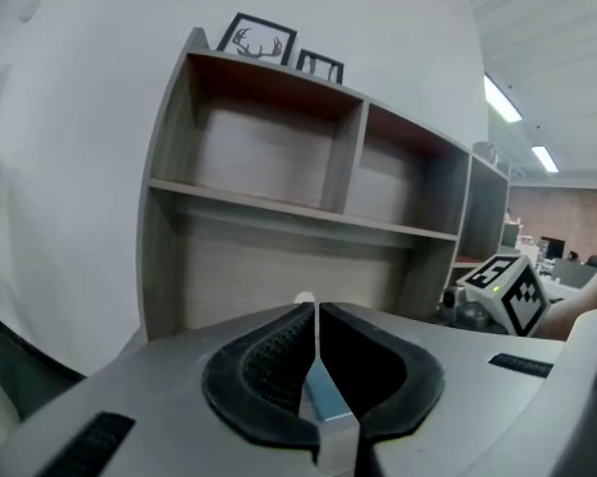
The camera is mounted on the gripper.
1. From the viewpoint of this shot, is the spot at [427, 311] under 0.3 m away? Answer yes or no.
No.
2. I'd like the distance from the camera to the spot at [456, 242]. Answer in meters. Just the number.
0.373
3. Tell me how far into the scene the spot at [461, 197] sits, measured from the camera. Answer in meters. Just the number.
0.360
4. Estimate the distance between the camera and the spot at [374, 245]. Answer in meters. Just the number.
0.472
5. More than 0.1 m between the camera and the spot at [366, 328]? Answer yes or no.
No.
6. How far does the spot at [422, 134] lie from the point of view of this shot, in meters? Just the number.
0.319
